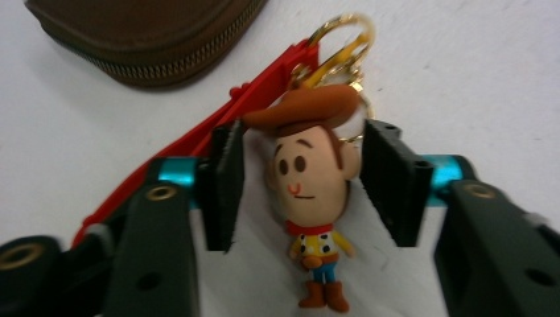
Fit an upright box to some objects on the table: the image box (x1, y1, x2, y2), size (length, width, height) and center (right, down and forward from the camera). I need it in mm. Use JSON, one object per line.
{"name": "cowboy figurine keychain", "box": [242, 58, 365, 313], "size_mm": [94, 42, 21], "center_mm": [8, 3, 105]}

